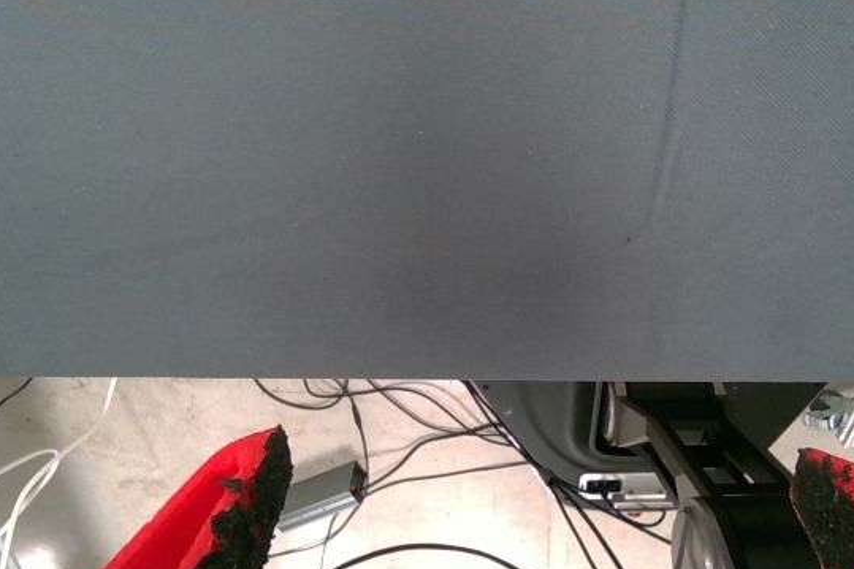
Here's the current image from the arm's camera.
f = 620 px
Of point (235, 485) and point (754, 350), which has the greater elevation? Point (235, 485)
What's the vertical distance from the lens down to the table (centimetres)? Roughly 22.1 cm
